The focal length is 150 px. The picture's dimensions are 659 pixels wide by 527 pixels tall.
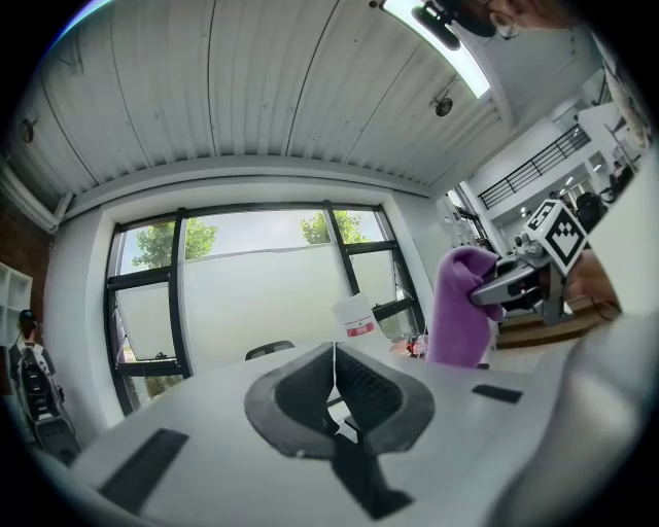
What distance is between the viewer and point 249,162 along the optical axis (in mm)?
1251

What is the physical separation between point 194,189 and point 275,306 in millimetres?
1368

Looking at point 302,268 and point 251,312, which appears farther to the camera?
point 302,268

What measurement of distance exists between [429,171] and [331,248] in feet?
7.12

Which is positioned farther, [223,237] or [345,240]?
[345,240]

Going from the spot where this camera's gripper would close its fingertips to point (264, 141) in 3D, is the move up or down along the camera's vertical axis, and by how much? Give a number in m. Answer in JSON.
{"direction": "up", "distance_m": 1.240}

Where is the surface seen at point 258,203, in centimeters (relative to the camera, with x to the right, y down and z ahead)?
(-81.5, -68.4, 161.1)

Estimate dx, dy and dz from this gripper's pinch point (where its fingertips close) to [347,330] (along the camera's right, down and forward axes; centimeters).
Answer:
(10.8, 41.0, 89.4)

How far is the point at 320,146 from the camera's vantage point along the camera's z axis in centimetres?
144.7

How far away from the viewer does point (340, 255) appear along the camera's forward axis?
1701 mm

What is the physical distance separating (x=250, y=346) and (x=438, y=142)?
3249mm

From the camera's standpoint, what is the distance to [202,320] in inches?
43.30

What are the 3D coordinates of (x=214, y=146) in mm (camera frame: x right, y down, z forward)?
(-1093, -1103, 1052)

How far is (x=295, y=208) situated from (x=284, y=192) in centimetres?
23.2

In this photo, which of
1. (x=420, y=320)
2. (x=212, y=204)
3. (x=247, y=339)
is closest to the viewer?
(x=247, y=339)

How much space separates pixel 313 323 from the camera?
1.45m

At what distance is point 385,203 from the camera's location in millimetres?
2161

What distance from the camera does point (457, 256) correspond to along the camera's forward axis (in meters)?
0.20

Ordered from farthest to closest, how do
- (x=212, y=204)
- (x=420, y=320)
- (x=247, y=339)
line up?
(x=420, y=320)
(x=212, y=204)
(x=247, y=339)

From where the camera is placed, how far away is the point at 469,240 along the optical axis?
1704 mm

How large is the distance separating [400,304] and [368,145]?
200.5 cm

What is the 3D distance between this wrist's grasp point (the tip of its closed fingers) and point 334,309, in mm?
1033

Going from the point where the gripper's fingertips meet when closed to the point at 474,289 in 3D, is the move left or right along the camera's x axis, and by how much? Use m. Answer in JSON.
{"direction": "right", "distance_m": 0.207}

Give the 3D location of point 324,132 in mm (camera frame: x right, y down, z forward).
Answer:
(-57, -1325, 1291)

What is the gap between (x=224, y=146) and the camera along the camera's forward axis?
3.657 ft

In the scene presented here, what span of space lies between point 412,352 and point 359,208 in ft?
6.54

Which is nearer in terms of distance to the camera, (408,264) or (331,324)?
(331,324)
